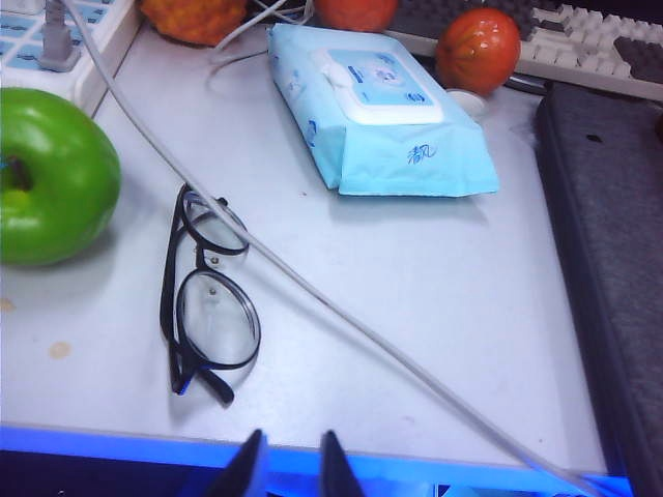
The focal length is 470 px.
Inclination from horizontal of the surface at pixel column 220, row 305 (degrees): 3 deg
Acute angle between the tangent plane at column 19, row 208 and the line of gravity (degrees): 61 deg
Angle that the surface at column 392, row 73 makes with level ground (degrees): 2 deg
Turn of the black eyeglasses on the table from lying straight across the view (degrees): 77 deg
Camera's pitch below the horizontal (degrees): 45 deg
